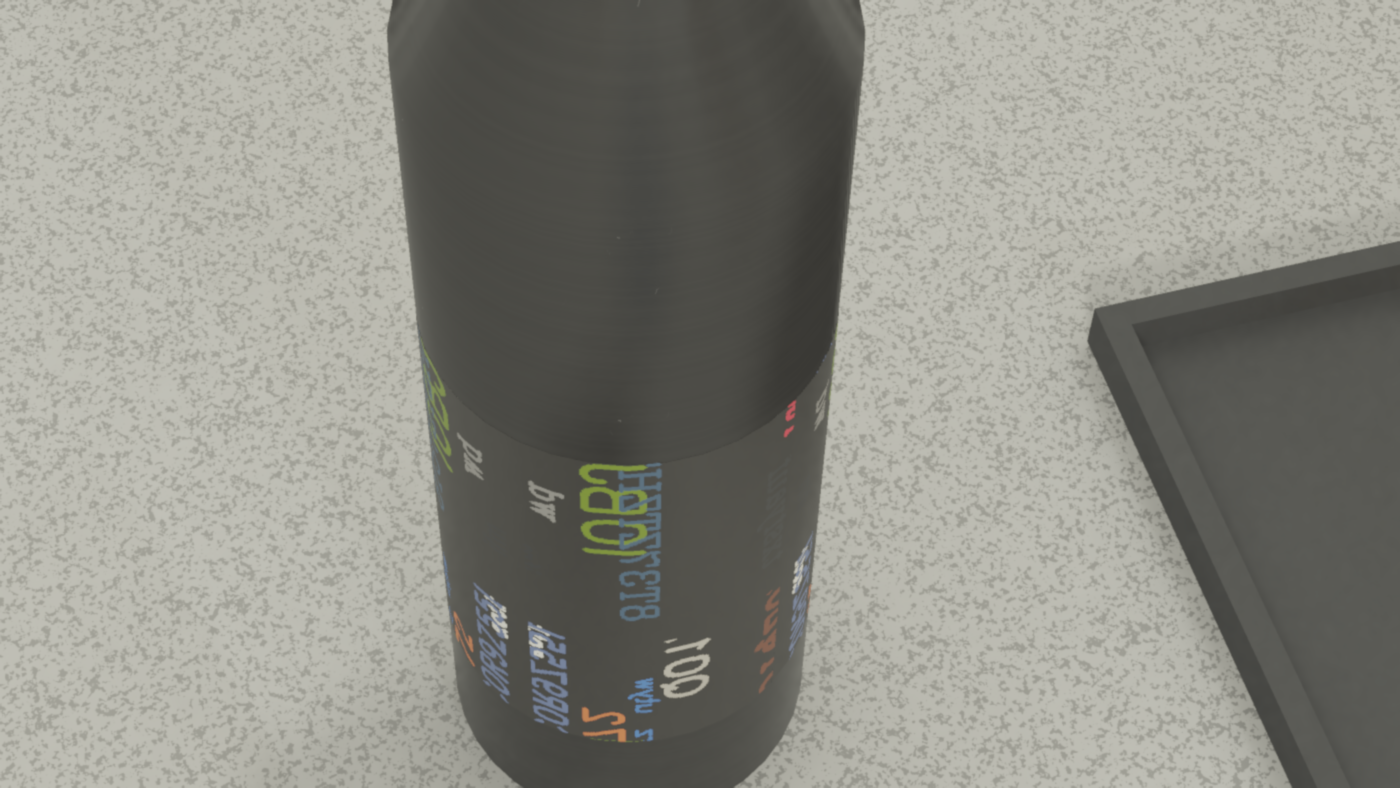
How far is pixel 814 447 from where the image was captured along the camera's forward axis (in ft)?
1.87

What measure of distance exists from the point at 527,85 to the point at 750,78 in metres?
0.04

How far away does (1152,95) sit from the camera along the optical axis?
0.80 m

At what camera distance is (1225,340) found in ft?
2.43

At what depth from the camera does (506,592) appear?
58.6cm

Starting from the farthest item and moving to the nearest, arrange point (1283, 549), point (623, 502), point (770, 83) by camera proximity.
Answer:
point (1283, 549)
point (623, 502)
point (770, 83)

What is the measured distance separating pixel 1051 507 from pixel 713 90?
11.01 inches

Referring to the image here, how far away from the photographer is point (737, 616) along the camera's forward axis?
59.2 centimetres

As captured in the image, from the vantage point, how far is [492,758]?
663mm

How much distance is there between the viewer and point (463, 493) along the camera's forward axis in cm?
56.9

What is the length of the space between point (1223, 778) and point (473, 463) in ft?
0.74

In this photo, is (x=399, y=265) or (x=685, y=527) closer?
(x=685, y=527)

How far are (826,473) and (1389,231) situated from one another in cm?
18.5

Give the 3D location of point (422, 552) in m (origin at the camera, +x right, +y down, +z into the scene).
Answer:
(-0.072, 0.041, 0.700)

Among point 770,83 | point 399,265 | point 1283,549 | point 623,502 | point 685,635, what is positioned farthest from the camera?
point 399,265

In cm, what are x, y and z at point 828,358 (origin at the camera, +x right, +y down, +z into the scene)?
(2.6, -0.7, 55.0)

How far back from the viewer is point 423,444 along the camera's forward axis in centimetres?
72.0

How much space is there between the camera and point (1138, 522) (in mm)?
710

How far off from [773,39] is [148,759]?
0.956ft

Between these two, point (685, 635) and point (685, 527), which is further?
point (685, 635)

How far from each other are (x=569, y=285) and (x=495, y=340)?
30 mm

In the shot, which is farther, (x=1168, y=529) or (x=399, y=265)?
(x=399, y=265)

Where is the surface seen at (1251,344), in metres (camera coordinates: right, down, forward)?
(0.152, -0.014, 0.741)
